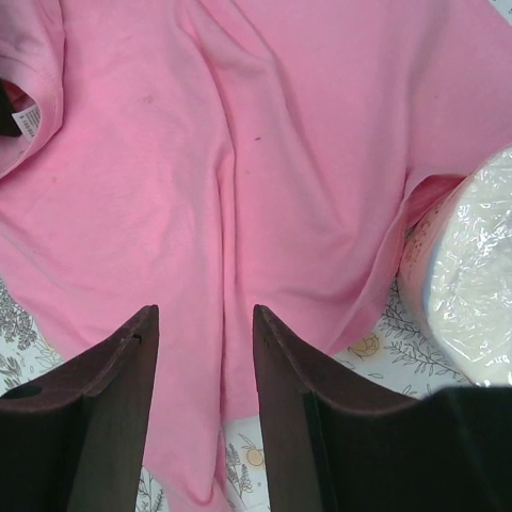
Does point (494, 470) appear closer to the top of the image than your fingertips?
no

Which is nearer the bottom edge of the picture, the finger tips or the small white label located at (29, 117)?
the finger tips

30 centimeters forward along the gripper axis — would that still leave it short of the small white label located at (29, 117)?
no

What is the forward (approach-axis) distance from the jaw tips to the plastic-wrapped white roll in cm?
1.3 centimeters

